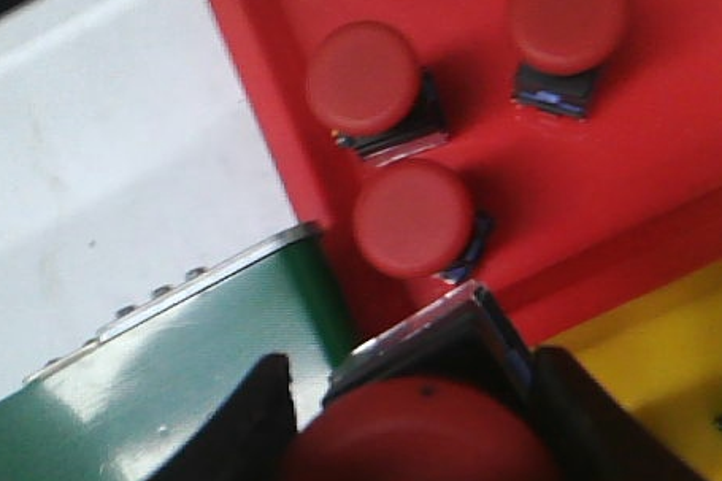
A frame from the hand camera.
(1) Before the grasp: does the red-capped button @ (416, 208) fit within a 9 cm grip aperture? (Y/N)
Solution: Y
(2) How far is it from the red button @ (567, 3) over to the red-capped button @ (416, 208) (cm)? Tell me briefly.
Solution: About 8.0 cm.
